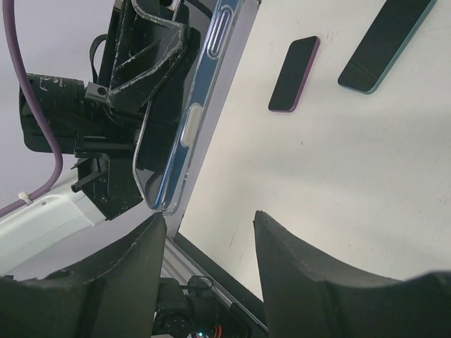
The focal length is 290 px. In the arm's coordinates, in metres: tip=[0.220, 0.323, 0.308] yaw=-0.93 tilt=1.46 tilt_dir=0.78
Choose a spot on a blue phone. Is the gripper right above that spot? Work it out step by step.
Blue phone: at (400, 18)
Spot straight below the gripper: (429, 282)
Offset right in the image ≈ 0.081 m, after correcting for the viewing angle (in raw pixels, the point is left of the landing spot)
Offset up in the image ≈ 0.343 m
Image right, in the arm's axes = (cos(yaw), sin(yaw)) = (cos(-0.93), sin(-0.93)) = (0.598, -0.802)
Image up, in the arm's axes = (-sin(yaw), cos(yaw)) = (0.802, 0.598)
Move = offset right · image right + offset up · image up = 0.081 · (0.598, -0.802) + 0.343 · (0.802, 0.598) = (0.324, 0.140) m
Target = tip + move = (0.220, 0.323) + (0.324, 0.140) = (0.544, 0.463) m
Length of the move = √(0.324² + 0.140²) = 0.353 m
Lined up (within 0.02 m)? 0.353 ≥ 0.02, so no
